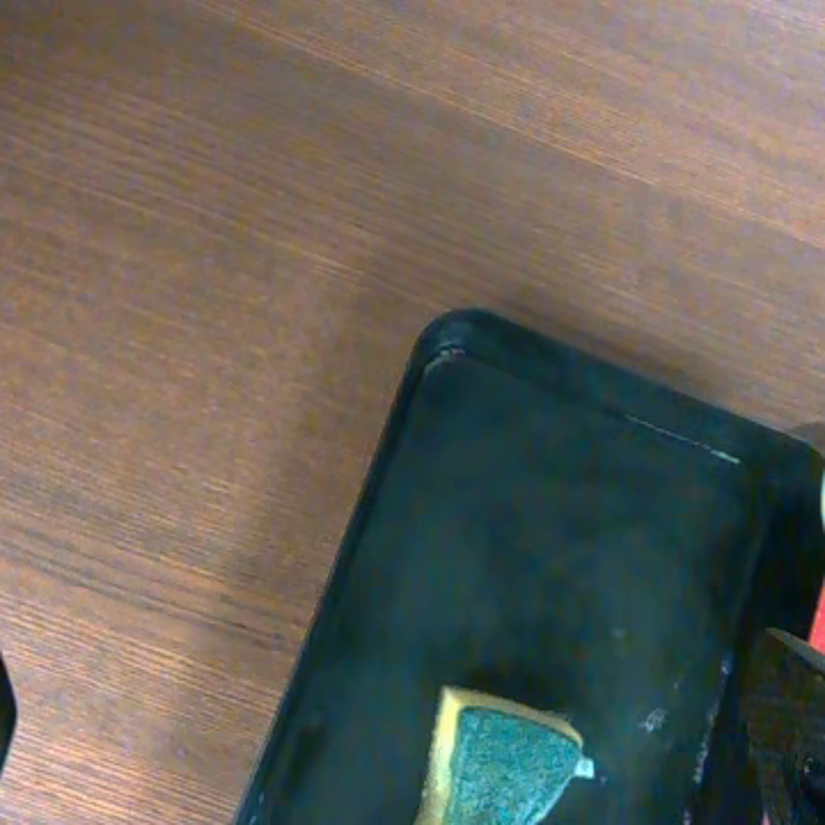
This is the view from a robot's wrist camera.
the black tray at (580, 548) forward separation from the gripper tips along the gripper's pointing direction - 199 mm
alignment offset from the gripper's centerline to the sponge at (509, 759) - 49 mm right, 170 mm down
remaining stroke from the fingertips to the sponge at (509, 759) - 125 mm
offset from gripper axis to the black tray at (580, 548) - 88 mm right, 126 mm down
